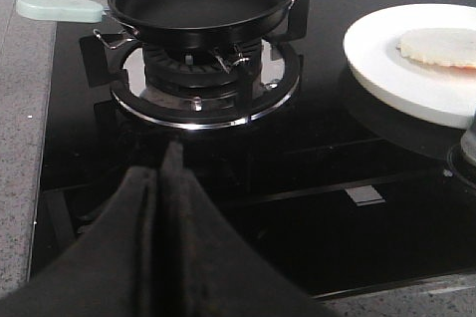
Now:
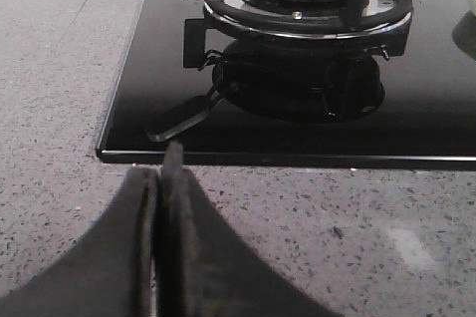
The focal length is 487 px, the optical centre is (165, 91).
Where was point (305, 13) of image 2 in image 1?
[203, 96]
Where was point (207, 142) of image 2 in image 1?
hidden
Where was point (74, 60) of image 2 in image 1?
out of view
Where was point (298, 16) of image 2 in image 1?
[197, 104]
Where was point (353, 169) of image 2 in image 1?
hidden
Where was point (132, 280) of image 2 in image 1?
on the gripper
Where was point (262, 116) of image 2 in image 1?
hidden
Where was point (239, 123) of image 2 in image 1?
hidden
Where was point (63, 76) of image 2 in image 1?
out of view
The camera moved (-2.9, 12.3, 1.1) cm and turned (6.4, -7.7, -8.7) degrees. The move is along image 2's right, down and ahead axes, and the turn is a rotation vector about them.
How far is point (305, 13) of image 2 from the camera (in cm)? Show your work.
Same point in image 1: (203, 96)
Lens distortion: small
Corrected for the turn = (203, 96) rotated by (-6.4, 7.7, 8.7) degrees = (265, 162)
Shift in y = 162 − 13 = 149 px
Pixels from centre = 162 − 91 = 71 px
Depth = (focal length × move down − pixels from centre × move ahead) ÷ shift = (487 × 12.3 − 71 × 1.1) ÷ 149 = (5990.1 − 78.1) ÷ 149 = 5912 ÷ 149 = 39.7 cm
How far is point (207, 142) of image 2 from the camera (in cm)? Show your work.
Same point in image 1: hidden, so can't triangulate
Depth ≈ 25.6 cm
